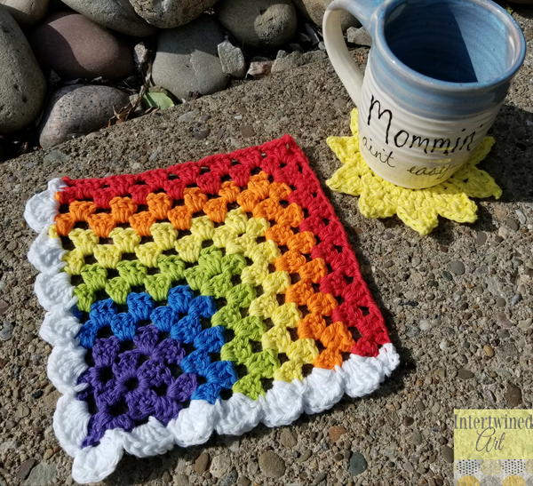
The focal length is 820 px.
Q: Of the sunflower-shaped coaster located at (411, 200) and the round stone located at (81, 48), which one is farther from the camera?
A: round stone
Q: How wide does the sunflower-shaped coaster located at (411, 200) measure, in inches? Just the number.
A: 5.0
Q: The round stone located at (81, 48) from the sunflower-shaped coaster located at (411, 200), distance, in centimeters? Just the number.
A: 32.6
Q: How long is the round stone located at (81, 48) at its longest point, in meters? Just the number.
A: 0.093
